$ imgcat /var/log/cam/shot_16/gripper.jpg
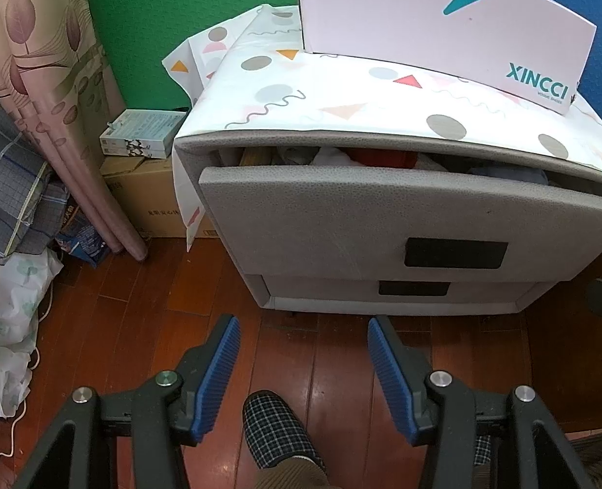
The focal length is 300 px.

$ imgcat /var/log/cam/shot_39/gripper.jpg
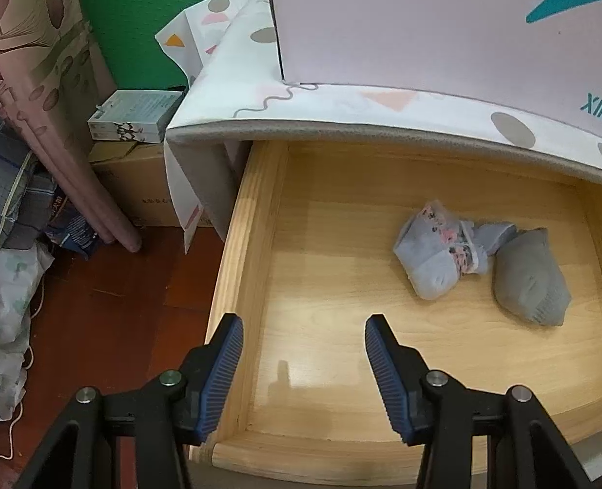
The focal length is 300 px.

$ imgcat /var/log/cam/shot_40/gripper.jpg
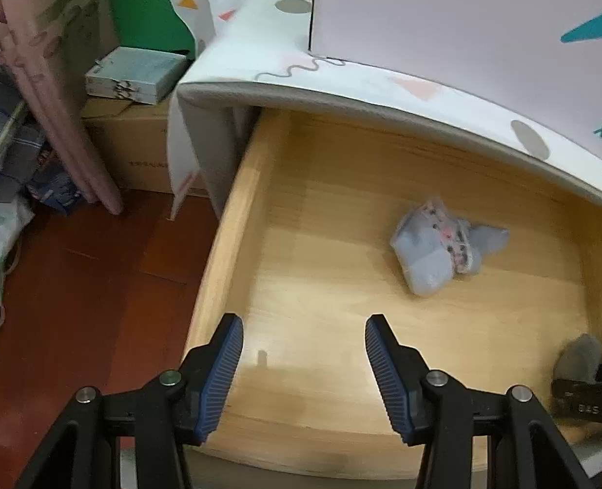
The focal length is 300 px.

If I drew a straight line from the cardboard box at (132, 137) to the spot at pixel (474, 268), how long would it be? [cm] around 55.5 cm
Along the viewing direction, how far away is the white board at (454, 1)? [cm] around 9.5 cm
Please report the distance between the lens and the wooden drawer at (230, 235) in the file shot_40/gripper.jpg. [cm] around 17.1 cm
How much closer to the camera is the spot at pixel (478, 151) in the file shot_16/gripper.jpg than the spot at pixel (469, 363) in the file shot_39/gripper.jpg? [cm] 2.8 cm
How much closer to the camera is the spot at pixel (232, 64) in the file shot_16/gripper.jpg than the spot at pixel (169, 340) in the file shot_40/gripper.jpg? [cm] 24.3 cm
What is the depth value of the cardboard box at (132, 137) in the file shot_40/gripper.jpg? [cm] around 46.0 cm
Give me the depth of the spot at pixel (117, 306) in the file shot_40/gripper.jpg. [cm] around 52.8 cm
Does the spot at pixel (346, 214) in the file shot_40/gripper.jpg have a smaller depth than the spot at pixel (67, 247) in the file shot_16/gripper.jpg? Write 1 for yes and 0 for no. 1
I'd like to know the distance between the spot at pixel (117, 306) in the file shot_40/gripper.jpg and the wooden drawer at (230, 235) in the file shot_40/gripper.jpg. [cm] around 51.0 cm
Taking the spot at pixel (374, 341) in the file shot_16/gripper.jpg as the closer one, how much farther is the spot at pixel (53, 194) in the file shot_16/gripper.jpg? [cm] around 38.8 cm
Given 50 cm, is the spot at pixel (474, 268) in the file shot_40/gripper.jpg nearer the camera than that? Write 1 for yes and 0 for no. 1
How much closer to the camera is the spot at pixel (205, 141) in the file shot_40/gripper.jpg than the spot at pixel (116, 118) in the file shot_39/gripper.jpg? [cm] 28.5 cm
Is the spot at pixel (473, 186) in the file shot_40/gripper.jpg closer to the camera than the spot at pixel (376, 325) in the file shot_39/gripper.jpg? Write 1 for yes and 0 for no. 0
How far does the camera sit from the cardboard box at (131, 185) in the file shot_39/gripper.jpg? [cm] around 52.3 cm
